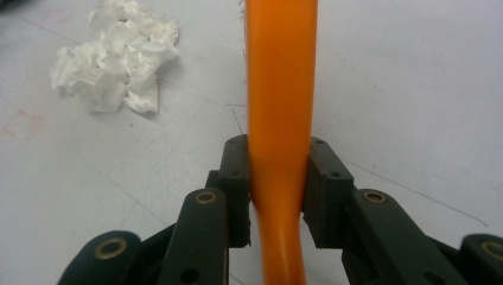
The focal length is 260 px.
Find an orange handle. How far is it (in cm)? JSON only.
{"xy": [280, 19], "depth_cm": 7.6}
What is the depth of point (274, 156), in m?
0.086
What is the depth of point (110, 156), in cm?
20.7
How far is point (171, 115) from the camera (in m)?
0.207
